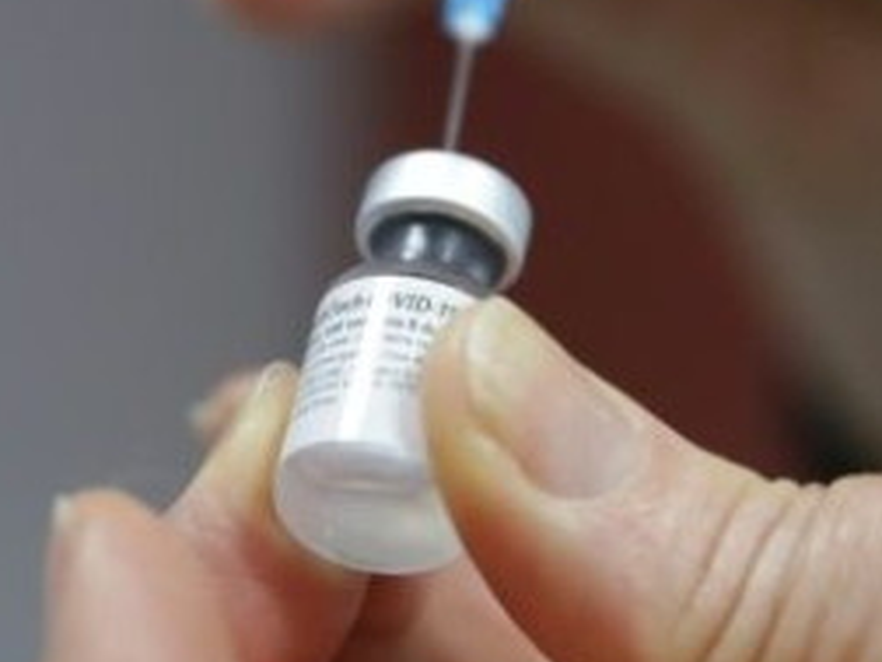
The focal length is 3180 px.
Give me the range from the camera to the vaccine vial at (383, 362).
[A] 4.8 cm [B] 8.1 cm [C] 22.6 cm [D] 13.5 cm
C
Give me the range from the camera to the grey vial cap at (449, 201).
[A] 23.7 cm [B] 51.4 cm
A
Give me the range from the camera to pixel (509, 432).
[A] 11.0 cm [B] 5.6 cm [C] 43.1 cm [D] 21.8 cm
D
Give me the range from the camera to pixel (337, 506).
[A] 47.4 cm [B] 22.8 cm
B
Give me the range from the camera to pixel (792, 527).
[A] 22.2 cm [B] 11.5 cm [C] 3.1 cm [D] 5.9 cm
A
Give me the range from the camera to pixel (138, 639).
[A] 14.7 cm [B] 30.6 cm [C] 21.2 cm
C
